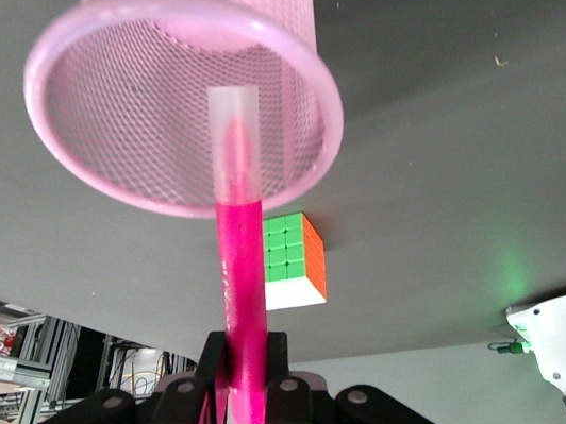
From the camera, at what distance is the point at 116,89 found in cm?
15.8

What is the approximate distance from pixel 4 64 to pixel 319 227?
0.832ft

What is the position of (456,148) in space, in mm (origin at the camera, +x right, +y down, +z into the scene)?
(116, -43, 278)

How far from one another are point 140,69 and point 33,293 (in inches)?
17.47

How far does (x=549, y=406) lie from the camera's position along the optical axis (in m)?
0.63

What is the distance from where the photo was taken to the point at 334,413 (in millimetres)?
111

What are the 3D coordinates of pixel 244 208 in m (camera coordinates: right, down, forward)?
(-0.012, -0.001, 0.128)

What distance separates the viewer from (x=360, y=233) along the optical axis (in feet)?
1.24

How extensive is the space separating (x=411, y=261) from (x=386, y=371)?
436 millimetres

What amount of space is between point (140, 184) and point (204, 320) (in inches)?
18.86

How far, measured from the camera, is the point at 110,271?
44.7 centimetres

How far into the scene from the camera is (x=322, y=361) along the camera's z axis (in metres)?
0.85

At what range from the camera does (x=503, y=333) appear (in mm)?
669

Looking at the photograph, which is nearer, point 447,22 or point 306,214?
point 447,22

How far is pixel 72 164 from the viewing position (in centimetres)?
13.1

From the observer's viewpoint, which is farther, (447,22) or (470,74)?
(470,74)

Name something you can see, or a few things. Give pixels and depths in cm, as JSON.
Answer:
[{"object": "pink cup", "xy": [123, 171], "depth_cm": 15.0}, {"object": "puzzle cube", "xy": [294, 263], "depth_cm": 32.4}, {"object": "pink marker", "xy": [242, 278], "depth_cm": 13.5}]

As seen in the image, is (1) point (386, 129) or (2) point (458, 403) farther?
(2) point (458, 403)
